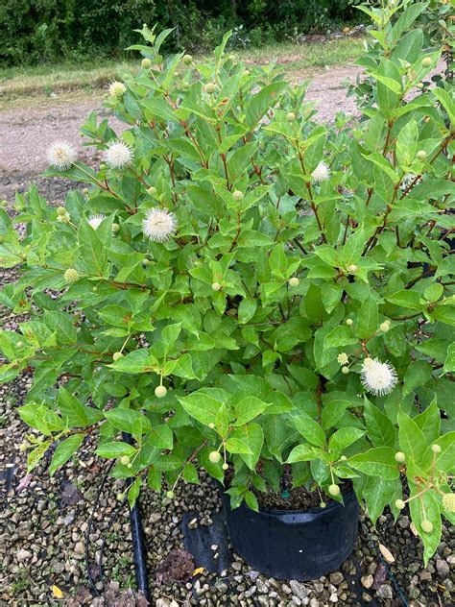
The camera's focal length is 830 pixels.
The true length of the pot rim, not its pixel size, is 27 cm.
The true length of the black plastic nursery pot, not its pixel size, is 29 cm.
Measured in 3D, the distance from the pot rim seen at (297, 512) to the green leaf seen at (411, 439) is 66 cm.
